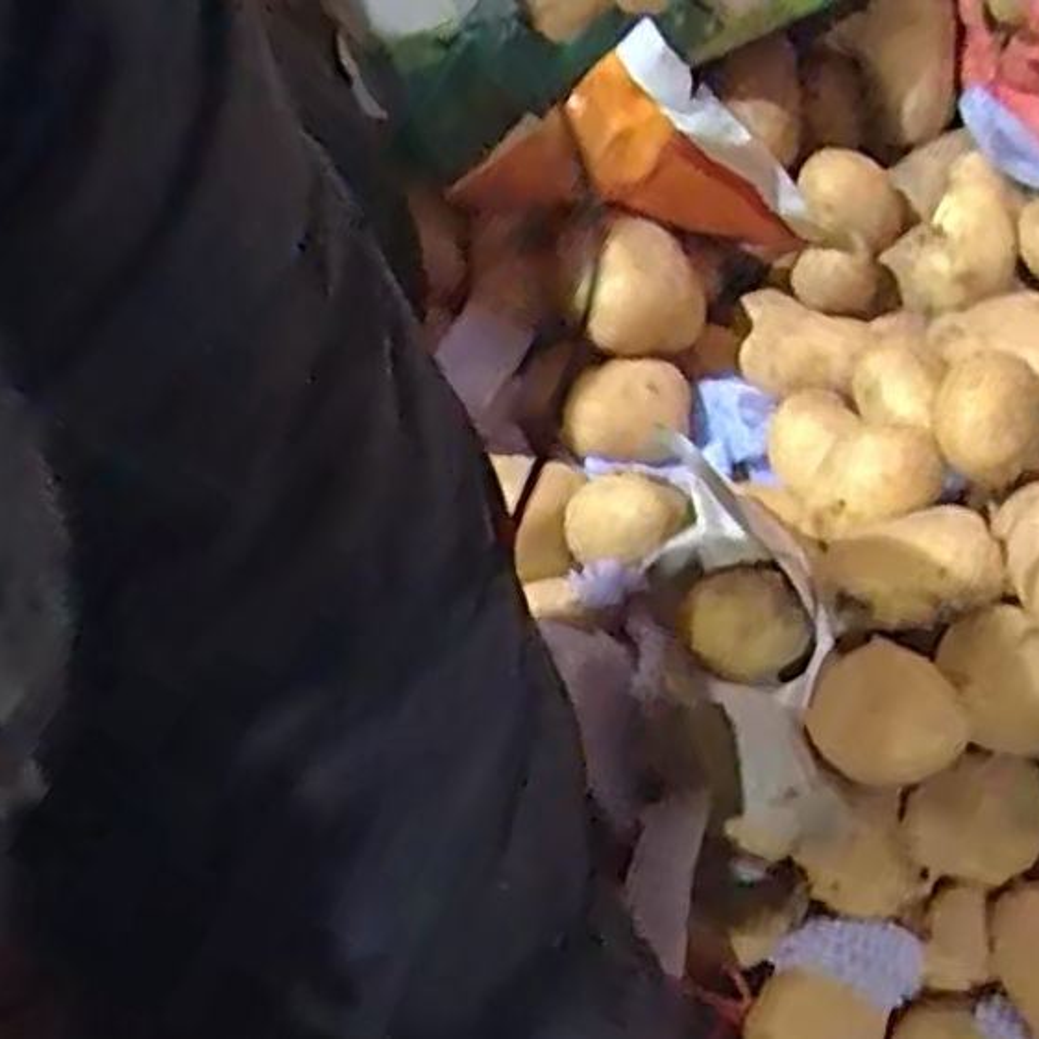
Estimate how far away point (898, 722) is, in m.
0.553
